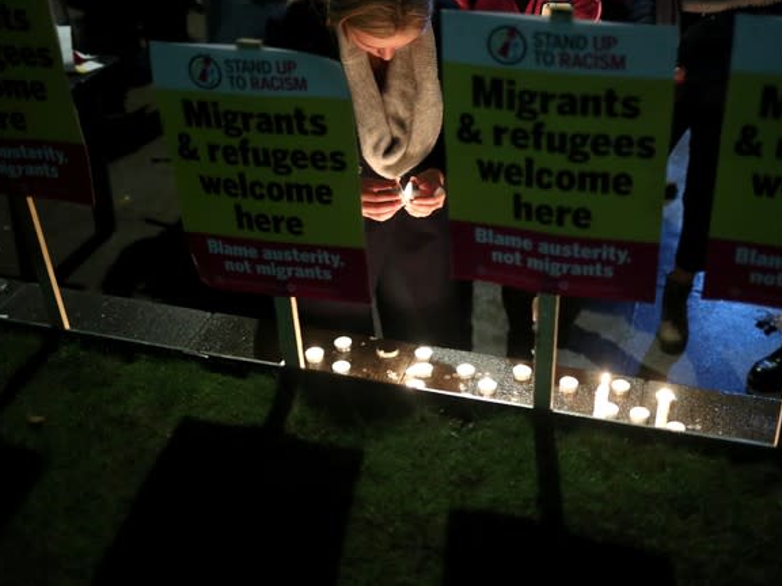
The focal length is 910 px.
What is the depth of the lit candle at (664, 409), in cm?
272.2
